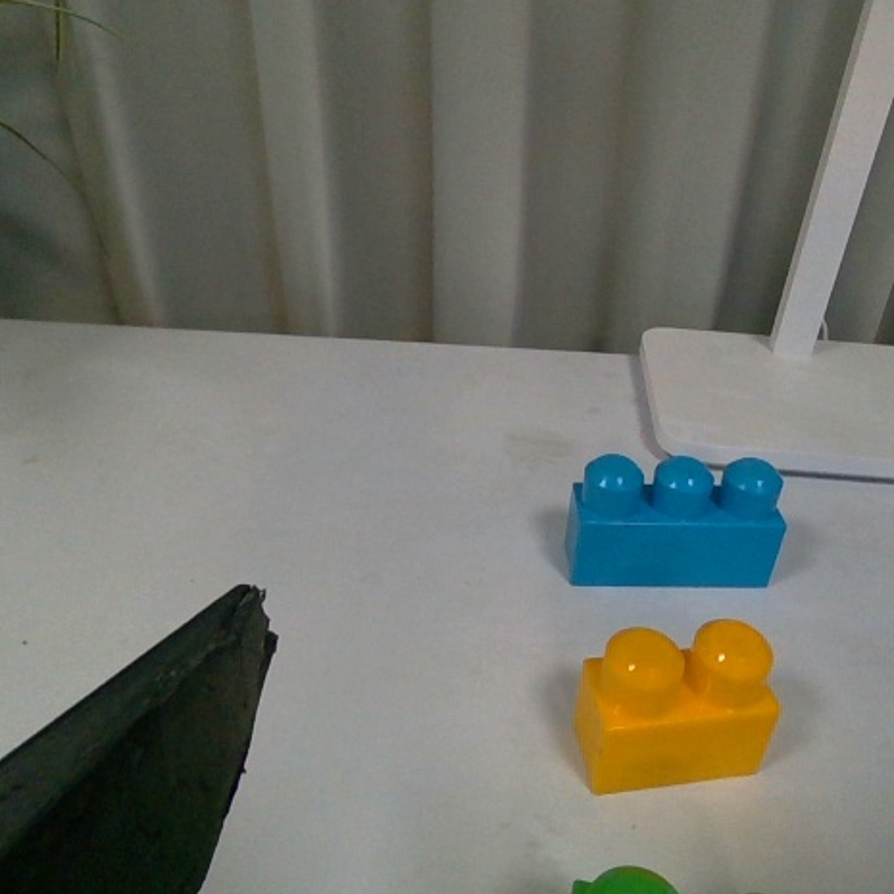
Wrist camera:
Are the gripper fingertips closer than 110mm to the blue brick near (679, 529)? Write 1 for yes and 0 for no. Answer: 0
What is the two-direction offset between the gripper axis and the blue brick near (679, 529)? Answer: right by 70mm, down by 131mm
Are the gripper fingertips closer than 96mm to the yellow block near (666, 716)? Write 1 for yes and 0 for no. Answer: 0
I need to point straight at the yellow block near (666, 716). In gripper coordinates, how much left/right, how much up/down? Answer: right by 44mm, down by 133mm
